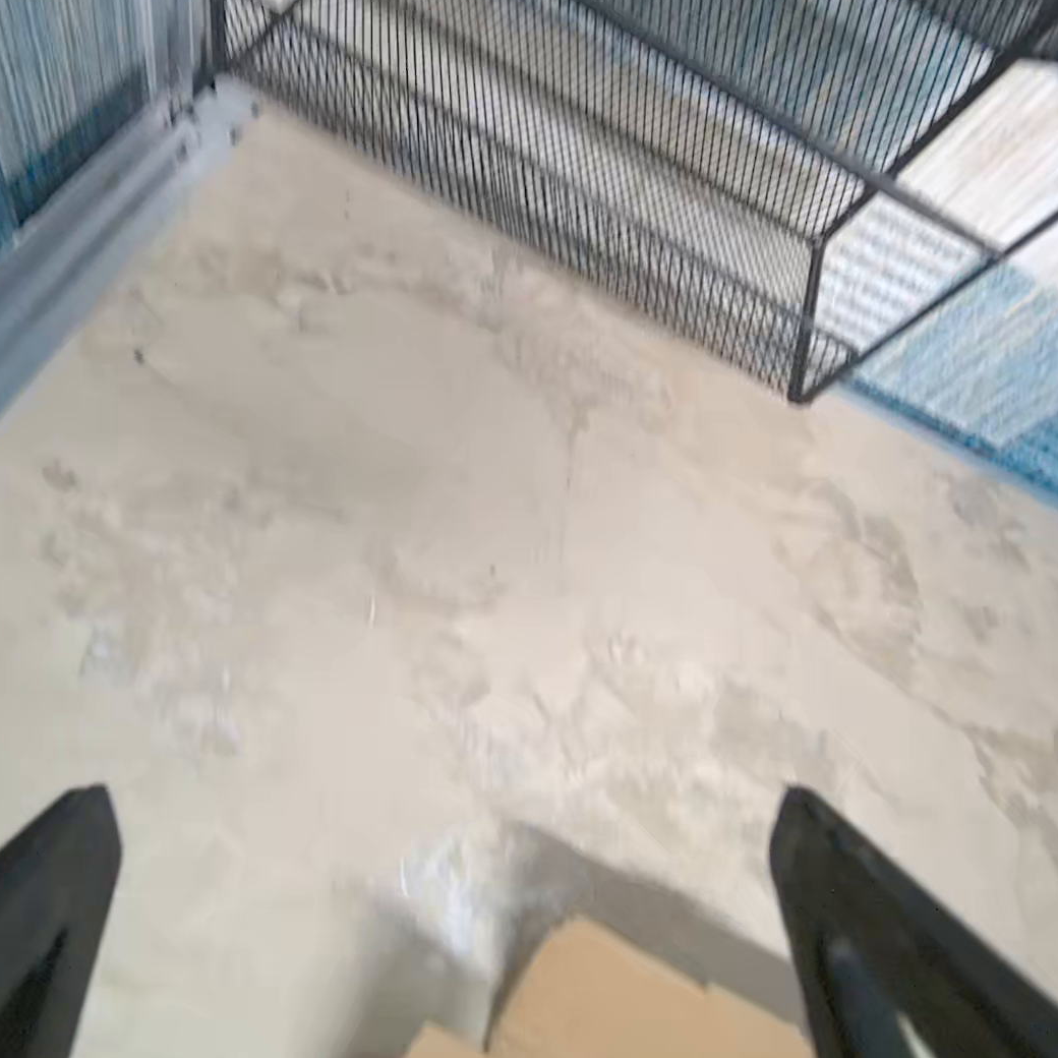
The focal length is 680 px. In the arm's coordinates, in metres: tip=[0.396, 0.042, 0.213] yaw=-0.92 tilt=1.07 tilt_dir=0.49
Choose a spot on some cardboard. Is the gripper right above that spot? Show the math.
Cardboard: at (601, 1006)
Spot straight below the gripper: (280, 890)
Offset right in the image: about 0.125 m
Offset up in the image: about -0.035 m
Image right, in the arm's axes = (cos(yaw), sin(yaw)) = (cos(-0.92), sin(-0.92)) = (0.606, -0.796)
Image up, in the arm's axes = (-sin(yaw), cos(yaw)) = (0.796, 0.606)
Move = offset right * image right + offset up * image up = 0.125 * (0.606, -0.796) + (-0.035) * (0.796, 0.606) = (0.048, -0.121) m
Target = tip + move = (0.396, 0.042) + (0.048, -0.121) = (0.444, -0.079) m
Distance to move = sqrt(0.048^2 + (-0.121)^2) = 0.130 m
Lined up (within 0.02 m)? 0.130 >= 0.02, so no
